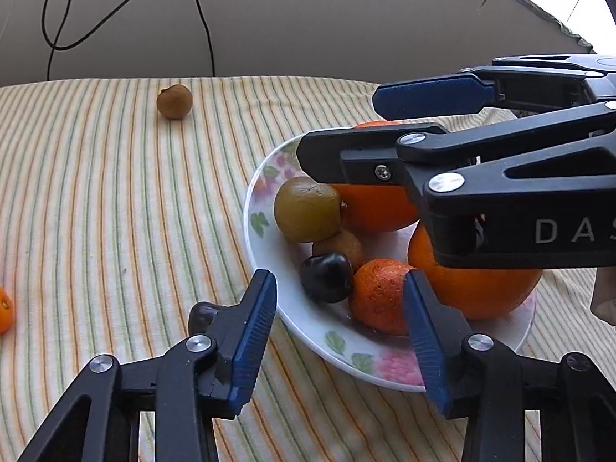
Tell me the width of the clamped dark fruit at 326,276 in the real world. I'd estimate 0.023 metres.
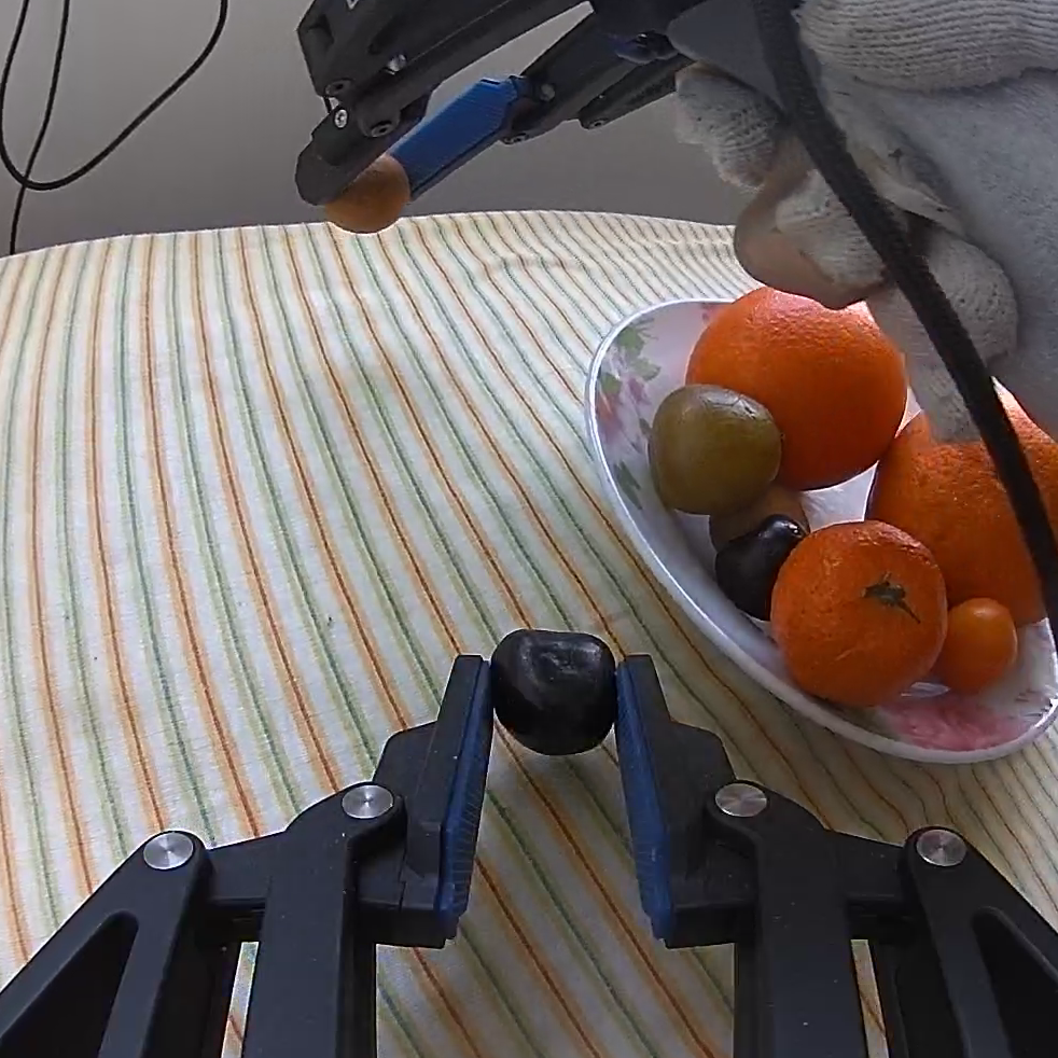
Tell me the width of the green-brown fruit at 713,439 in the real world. I'd estimate 0.031 metres.
